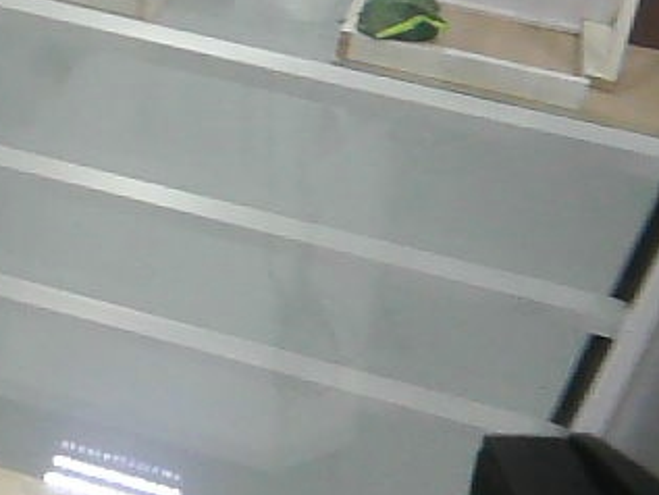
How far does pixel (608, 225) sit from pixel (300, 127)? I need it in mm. 113
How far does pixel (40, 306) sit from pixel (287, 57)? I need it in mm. 169
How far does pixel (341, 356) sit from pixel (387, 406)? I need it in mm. 32
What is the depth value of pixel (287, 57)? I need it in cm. 36.0
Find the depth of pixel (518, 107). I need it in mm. 374
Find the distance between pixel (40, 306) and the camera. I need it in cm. 44.4
